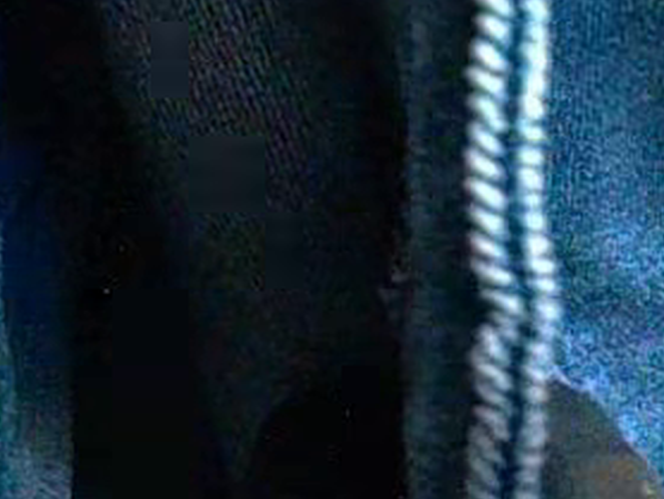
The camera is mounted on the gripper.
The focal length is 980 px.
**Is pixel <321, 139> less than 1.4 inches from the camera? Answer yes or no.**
No

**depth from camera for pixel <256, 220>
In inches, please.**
3.6 inches

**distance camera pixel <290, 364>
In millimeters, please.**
96 millimeters

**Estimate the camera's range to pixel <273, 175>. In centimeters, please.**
9.0 centimeters

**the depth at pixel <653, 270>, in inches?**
4.2 inches

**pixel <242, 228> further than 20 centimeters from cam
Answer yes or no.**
No

